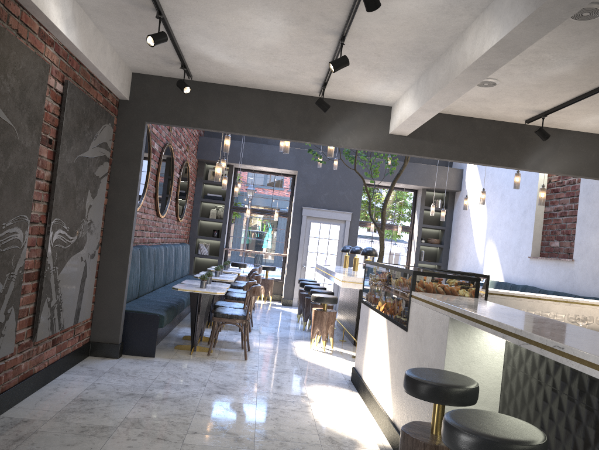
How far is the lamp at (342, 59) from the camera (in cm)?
392.8
